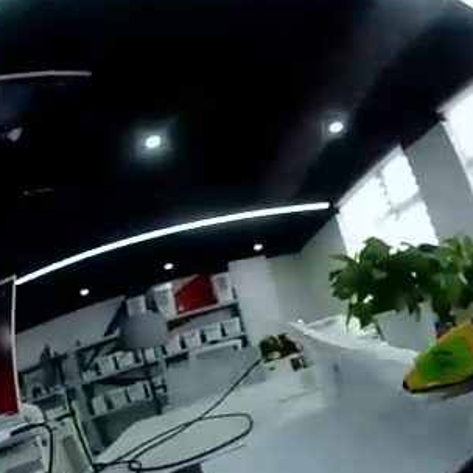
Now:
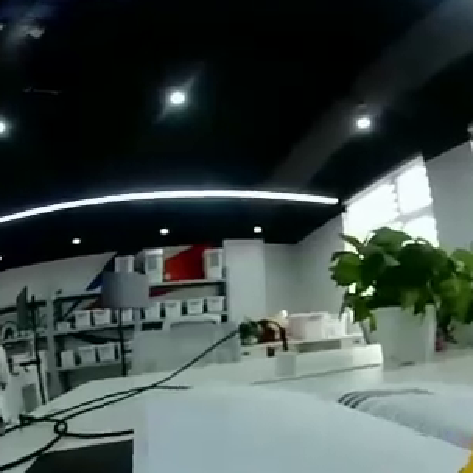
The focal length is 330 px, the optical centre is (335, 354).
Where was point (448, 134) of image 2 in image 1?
[420, 119]
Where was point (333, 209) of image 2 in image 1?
[327, 213]
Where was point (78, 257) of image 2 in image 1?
[90, 306]
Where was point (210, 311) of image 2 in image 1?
[229, 335]
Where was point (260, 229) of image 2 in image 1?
[260, 246]
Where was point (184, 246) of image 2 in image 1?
[190, 276]
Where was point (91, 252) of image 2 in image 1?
[101, 300]
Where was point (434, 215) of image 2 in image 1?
[424, 201]
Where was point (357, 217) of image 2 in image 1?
[350, 217]
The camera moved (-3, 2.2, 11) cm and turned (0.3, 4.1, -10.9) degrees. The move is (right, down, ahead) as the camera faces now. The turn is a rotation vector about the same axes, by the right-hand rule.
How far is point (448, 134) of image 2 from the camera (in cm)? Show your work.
In image 1: (420, 119)
Lens distortion: too large to triangulate
Depth by eye: about 255.2 cm
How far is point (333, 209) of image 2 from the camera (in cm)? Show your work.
In image 1: (327, 213)
Lens distortion: too large to triangulate
Depth by eye: about 457.3 cm
